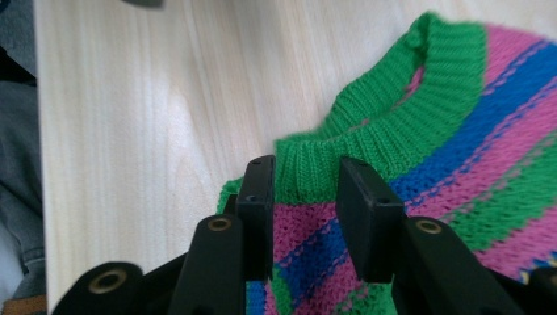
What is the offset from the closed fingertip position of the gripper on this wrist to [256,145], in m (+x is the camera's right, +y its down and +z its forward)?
(-0.019, -0.012, 0.022)

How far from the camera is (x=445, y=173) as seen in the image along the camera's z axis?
3.53 inches

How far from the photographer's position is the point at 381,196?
69 mm

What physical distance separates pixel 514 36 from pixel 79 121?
0.190m

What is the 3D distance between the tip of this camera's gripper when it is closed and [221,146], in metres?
0.044

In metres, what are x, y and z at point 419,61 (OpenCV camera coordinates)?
(0.057, -0.039, 0.114)

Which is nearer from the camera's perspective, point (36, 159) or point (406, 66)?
point (406, 66)

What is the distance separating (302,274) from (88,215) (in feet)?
0.341

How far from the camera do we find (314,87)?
139 mm

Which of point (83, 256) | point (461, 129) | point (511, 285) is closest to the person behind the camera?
point (511, 285)

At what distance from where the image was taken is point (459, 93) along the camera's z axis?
98 mm

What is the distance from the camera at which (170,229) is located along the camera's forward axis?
0.129 m

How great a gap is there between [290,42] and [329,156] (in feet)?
0.246

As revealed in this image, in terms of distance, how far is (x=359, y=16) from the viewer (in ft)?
0.475

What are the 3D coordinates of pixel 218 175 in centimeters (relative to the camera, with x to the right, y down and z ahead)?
(-2.7, 0.8, 13.3)

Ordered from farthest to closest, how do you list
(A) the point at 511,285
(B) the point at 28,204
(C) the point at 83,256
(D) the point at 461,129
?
(B) the point at 28,204, (C) the point at 83,256, (D) the point at 461,129, (A) the point at 511,285

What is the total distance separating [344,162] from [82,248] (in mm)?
123

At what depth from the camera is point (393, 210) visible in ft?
0.218

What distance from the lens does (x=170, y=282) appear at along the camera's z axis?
0.196ft

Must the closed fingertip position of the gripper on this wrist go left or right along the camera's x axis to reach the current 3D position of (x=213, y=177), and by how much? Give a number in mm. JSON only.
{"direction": "left", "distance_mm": 39}

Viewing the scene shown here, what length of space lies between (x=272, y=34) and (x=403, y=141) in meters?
0.088

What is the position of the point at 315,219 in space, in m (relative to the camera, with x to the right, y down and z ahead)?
(0.013, 0.021, 0.096)

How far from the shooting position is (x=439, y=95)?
10.0cm

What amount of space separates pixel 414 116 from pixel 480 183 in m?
0.029

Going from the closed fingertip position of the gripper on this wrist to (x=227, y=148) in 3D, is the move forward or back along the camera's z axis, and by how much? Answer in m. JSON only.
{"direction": "forward", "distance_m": 0.022}

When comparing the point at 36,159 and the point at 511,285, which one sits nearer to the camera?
the point at 511,285

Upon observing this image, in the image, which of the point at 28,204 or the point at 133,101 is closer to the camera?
the point at 133,101
